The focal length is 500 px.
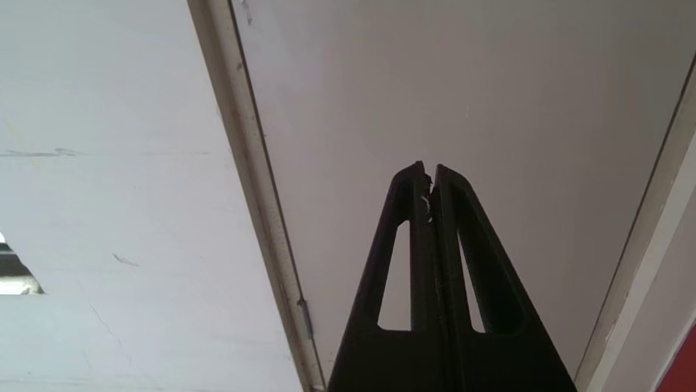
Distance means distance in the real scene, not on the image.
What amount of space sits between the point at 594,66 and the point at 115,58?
0.531 metres

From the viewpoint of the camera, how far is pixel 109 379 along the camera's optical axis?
41.34 inches

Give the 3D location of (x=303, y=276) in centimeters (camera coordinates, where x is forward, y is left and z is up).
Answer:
(82.3, 7.0, -13.0)

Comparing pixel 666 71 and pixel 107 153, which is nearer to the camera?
pixel 666 71

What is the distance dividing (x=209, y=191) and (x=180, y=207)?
2.14 inches

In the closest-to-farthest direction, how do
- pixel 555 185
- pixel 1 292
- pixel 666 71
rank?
pixel 666 71 → pixel 555 185 → pixel 1 292

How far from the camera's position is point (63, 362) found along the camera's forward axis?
3.374 feet

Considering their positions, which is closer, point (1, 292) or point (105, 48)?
point (105, 48)

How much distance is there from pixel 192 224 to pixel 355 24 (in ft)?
1.218

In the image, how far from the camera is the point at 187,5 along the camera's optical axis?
0.529 metres

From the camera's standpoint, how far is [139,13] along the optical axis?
54.4cm

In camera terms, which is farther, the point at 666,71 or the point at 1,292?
the point at 1,292

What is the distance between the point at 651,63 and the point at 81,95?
651 millimetres

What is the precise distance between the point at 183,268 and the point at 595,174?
2.010ft

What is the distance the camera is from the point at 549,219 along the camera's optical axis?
2.233ft

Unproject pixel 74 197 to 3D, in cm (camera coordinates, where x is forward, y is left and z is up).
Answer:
(72.6, 37.6, -0.2)

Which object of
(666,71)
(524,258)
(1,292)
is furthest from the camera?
(1,292)

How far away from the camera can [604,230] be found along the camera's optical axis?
681mm

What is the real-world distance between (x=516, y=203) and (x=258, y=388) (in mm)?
649

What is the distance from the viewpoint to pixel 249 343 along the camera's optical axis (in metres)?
0.909

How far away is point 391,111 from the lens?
0.607 m

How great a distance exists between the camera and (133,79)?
59.4cm

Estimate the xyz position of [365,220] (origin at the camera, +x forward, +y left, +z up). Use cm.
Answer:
(72.4, -2.7, -3.5)
